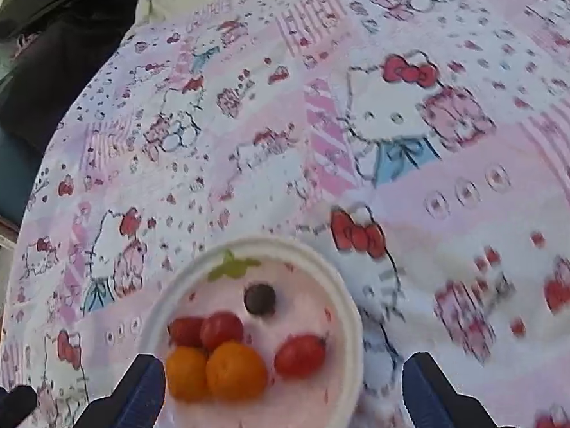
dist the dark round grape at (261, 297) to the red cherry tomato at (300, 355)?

Close to 59 millimeters.

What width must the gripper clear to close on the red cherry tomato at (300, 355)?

Looks like 33 millimeters.

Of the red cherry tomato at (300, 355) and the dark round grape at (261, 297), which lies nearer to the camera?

The red cherry tomato is nearer.

